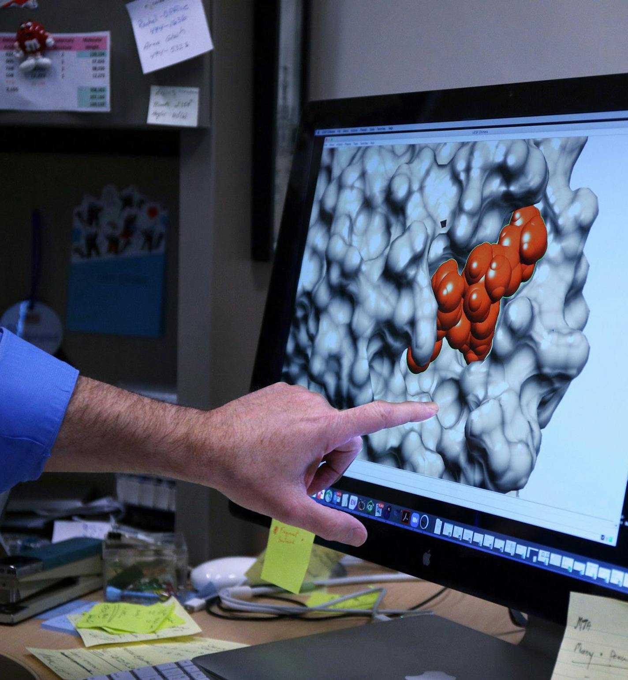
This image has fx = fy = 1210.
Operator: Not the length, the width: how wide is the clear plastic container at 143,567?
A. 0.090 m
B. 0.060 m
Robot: A
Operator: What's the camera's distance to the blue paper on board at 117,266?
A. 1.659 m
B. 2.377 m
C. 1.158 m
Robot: A
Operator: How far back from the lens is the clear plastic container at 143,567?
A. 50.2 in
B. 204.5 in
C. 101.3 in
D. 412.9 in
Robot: A
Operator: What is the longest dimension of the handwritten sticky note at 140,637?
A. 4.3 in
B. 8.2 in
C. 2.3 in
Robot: A
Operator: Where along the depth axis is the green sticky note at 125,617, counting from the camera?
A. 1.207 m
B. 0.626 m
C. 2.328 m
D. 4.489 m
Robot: A
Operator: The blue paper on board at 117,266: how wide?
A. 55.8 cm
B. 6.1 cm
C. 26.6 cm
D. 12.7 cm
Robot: D
